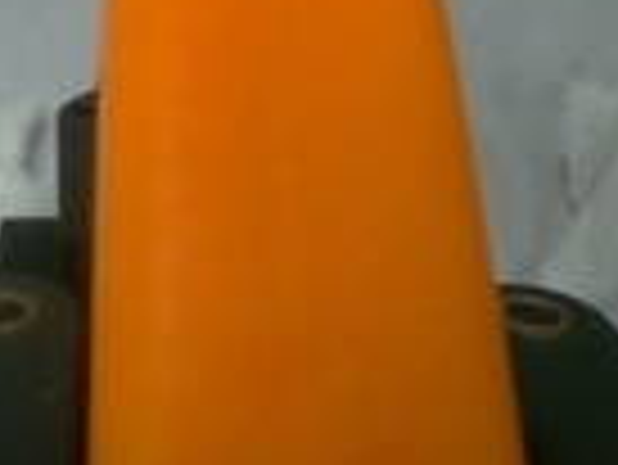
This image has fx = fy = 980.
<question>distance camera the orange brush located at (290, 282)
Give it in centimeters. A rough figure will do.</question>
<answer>7 cm</answer>
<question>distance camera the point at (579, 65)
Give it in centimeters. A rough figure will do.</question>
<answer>20 cm</answer>
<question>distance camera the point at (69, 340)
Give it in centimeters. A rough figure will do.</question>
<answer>8 cm</answer>
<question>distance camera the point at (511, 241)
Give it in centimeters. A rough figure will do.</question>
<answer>19 cm</answer>
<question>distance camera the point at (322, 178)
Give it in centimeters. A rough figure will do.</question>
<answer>7 cm</answer>
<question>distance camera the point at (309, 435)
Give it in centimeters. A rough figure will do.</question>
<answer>6 cm</answer>
